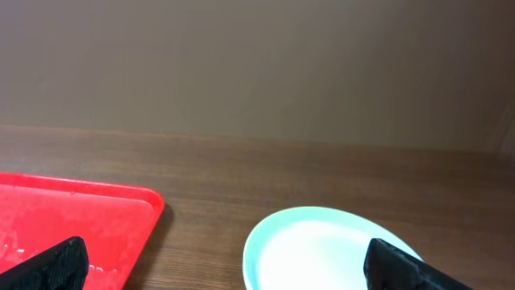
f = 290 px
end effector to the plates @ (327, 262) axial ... 16.4 cm
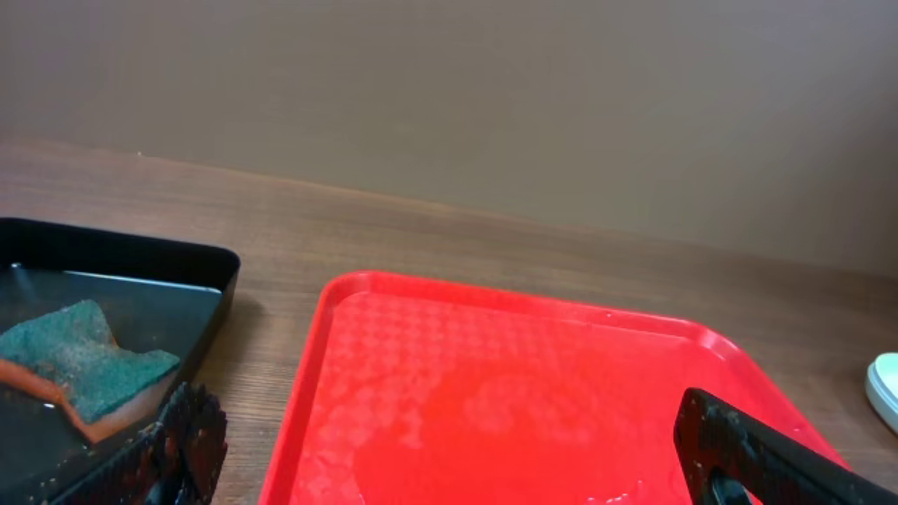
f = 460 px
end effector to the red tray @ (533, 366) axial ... 22.7 cm
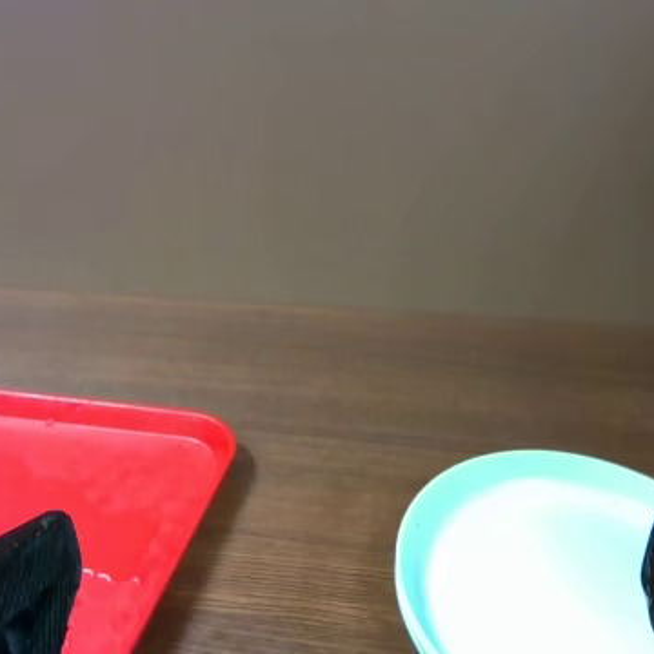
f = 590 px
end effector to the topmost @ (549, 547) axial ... 17.4 cm
